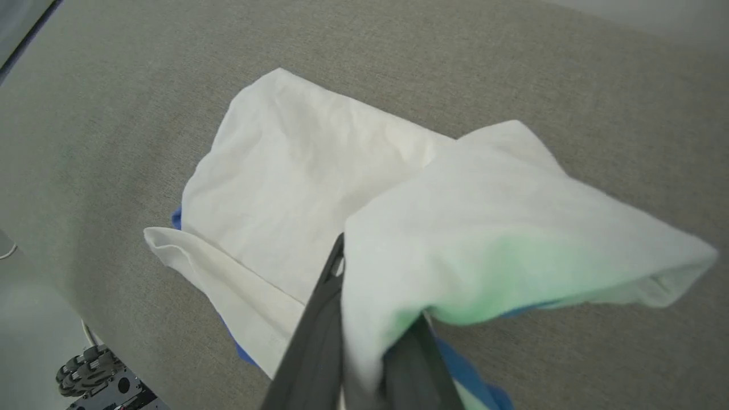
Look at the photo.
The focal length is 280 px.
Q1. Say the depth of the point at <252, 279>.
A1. 19.6 centimetres.

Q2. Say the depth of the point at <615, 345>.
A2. 16.4 centimetres.

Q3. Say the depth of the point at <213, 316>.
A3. 21.4 centimetres.

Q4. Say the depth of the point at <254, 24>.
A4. 28.5 centimetres.

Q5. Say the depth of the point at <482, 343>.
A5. 17.6 centimetres.

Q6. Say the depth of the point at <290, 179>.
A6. 21.8 centimetres.

